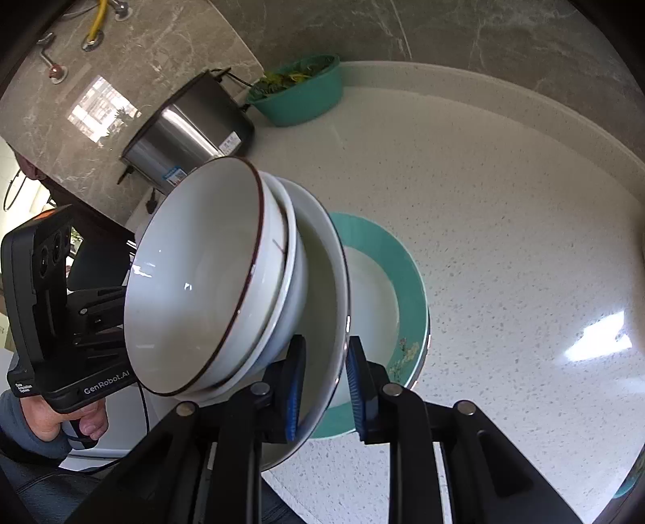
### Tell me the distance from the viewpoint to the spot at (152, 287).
It's roughly 13.9 cm from the lens.

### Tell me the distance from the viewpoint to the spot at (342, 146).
It's roughly 33.9 cm from the lens.

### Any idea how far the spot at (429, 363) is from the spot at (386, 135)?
~31.4 cm

